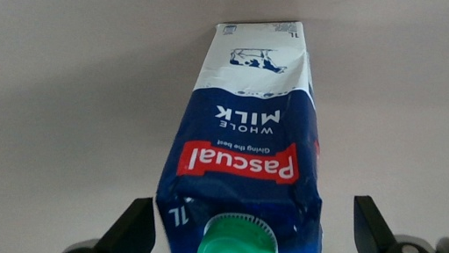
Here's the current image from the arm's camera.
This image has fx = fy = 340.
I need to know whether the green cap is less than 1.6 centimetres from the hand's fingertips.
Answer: No.
